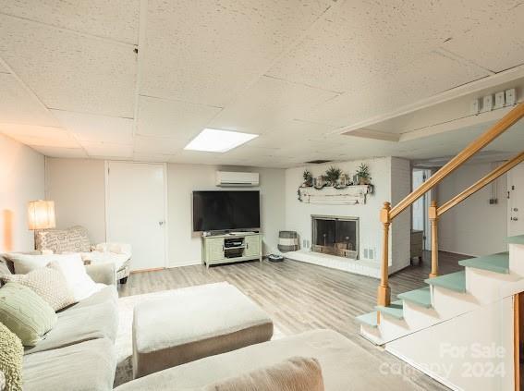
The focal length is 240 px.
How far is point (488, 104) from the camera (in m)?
2.12
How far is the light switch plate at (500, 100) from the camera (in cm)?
201.6
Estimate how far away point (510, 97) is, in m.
1.94
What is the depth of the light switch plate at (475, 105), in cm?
221.5
